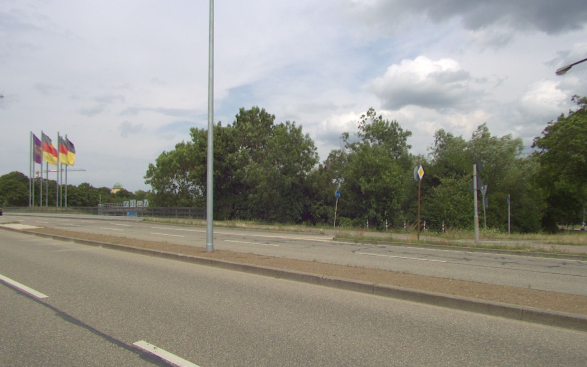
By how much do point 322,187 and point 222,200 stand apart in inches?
354

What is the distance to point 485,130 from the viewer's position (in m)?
35.9

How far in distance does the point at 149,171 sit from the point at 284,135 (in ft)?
52.1

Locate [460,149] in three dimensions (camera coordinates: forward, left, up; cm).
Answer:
(3601, -1437, 285)

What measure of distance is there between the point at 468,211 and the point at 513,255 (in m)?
18.7

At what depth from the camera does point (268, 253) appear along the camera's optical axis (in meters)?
11.7

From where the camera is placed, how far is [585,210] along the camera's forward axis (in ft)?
184

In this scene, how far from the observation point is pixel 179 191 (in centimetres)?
4634

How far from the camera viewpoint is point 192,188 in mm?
47780

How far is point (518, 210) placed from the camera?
113ft

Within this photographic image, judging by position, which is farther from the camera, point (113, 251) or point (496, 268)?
point (113, 251)

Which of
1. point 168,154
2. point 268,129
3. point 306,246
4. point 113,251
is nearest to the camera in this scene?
point 113,251

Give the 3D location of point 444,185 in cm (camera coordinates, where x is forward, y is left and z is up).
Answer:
(3183, -1155, -14)

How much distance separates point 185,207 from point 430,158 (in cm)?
2344

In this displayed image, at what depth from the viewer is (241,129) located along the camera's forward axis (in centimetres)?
3439

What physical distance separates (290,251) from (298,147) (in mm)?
19963

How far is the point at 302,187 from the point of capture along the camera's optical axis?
33.2 metres

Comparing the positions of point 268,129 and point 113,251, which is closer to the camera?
point 113,251

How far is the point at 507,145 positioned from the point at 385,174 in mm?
10823

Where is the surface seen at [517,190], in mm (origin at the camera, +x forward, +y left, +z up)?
(33788, -18028, -595)

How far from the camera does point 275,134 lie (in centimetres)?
3396

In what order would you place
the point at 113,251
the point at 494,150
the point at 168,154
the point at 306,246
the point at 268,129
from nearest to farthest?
the point at 113,251 < the point at 306,246 < the point at 494,150 < the point at 268,129 < the point at 168,154

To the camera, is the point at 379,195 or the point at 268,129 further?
the point at 268,129
